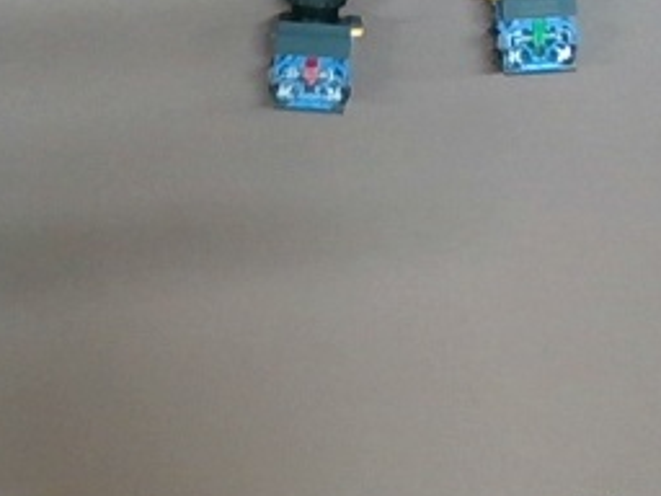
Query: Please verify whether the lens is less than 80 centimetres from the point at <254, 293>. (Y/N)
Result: Y
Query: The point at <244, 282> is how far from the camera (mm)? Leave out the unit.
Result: 493
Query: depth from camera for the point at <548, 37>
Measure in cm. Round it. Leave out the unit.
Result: 43
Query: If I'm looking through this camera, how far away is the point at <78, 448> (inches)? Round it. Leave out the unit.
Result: 20
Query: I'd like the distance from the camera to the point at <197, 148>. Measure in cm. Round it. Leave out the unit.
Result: 47
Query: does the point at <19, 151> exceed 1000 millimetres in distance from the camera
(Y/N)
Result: N
